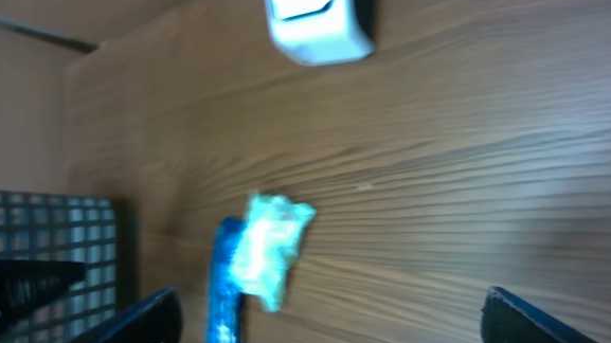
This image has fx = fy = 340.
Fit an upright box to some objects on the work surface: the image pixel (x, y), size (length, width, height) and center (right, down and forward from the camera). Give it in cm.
light blue plastic wrapper: [268, 246], [12.8, 7.4, 4.2], [-4.1, 8.8, 39.9] cm

